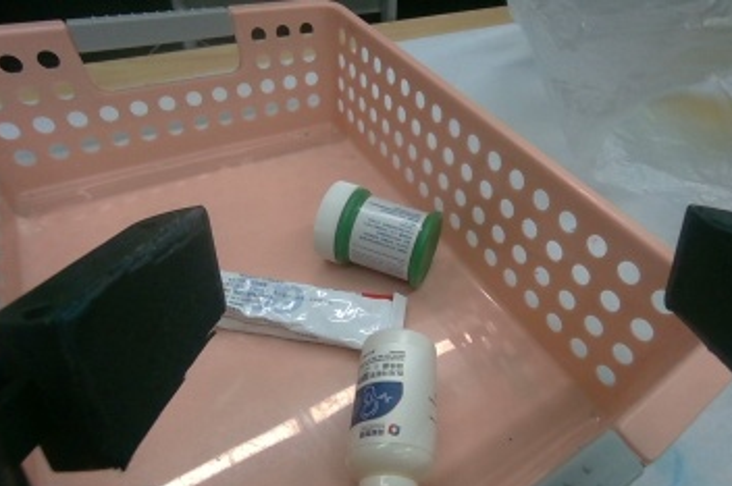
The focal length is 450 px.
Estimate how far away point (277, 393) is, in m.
0.19
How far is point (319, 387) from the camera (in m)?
0.19
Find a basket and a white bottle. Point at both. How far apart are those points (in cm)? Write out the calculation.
Basket: pixel (572, 366), depth ≈ 19.7 cm
White bottle: pixel (394, 433), depth ≈ 14.8 cm
Difference in the image plane ≈ 7.6 cm
Depth difference = 19.7 − 14.8 = 4.9 cm
Total distance = √(difference in the image plane² + depth difference²) = √(7.6² + 4.9²) = 9.0 cm
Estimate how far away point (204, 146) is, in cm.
28.9
